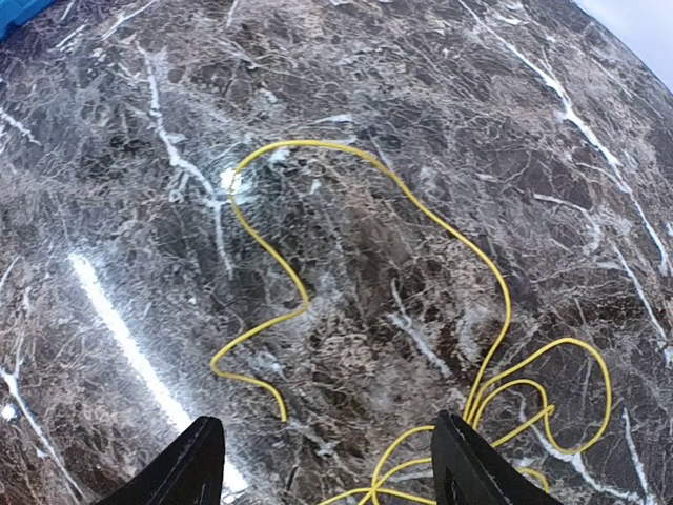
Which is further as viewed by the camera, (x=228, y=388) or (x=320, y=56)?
(x=320, y=56)

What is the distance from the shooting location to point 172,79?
23.1 cm

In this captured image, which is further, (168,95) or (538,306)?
(168,95)

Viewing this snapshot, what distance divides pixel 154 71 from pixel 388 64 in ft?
0.585

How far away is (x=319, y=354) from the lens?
0.185 metres

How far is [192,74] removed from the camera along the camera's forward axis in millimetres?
231

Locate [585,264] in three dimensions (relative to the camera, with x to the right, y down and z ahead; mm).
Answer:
(161, 7, 185)

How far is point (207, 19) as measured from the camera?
9.59 inches

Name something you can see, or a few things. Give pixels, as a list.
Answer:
- yellow cable (396, 178)

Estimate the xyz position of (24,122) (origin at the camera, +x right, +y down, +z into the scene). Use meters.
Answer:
(-0.283, -0.123, 0.240)

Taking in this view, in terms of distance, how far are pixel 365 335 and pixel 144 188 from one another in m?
0.165

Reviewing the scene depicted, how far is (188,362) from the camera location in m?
0.188

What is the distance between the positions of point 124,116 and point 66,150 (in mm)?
59

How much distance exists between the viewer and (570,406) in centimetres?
16.8

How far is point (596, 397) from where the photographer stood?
0.167m

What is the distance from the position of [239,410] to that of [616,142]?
31.5cm

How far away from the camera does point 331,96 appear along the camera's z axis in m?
0.218
